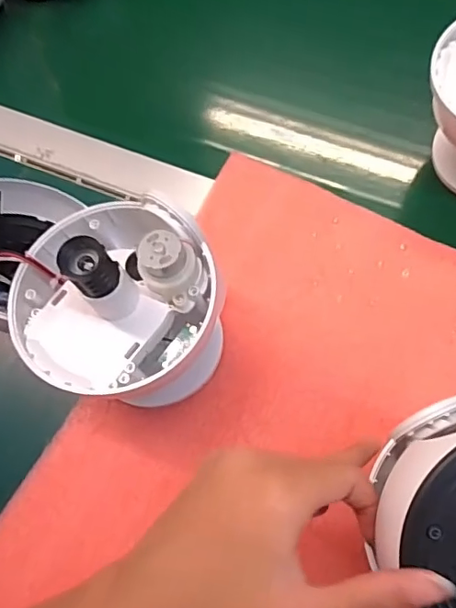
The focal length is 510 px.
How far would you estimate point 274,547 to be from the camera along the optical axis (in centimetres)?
16.9

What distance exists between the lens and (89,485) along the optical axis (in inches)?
13.14

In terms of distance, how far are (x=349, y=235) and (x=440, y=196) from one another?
10.5cm

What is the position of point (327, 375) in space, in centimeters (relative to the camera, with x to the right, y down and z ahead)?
(6.9, 5.1, 33.8)

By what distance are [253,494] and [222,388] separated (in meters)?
0.170

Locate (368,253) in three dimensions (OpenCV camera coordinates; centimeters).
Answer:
(10.4, -3.3, 37.5)

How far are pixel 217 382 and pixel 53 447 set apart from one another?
0.386 ft

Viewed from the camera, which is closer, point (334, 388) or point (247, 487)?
point (247, 487)

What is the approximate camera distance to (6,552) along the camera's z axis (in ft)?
1.065

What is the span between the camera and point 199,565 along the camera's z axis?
0.583ft

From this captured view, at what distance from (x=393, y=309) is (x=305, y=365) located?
73mm

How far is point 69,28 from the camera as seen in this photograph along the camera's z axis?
23.28 inches

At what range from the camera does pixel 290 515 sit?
17.3 centimetres

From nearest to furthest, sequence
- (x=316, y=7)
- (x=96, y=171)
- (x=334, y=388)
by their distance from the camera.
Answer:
(x=334, y=388) < (x=96, y=171) < (x=316, y=7)

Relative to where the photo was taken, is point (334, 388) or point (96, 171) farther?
point (96, 171)

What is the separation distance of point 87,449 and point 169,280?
137 mm

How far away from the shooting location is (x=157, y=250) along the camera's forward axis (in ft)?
0.942

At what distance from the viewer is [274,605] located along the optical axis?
162 mm

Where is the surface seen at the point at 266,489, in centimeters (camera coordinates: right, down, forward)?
(1.4, 6.9, 17.7)

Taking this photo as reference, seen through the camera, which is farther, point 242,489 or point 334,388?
point 334,388

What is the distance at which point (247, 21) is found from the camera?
2.086 ft

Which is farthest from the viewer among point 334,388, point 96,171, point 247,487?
point 96,171

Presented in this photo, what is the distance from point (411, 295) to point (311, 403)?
0.347 ft
